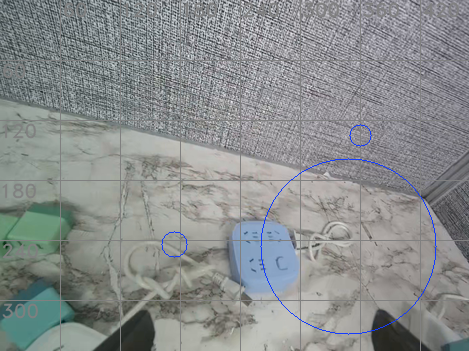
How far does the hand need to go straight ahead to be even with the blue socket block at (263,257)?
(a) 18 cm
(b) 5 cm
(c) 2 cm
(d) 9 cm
(a)

